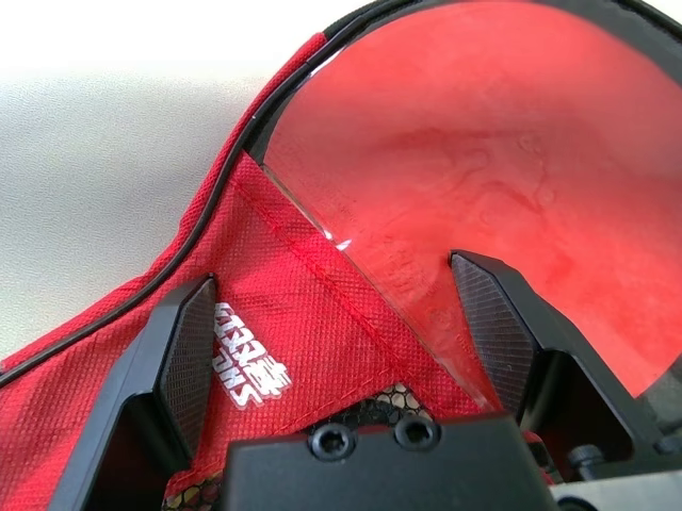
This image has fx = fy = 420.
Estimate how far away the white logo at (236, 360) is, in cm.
11.2
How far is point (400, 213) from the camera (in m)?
0.124
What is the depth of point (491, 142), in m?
0.132
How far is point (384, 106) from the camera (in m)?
0.134
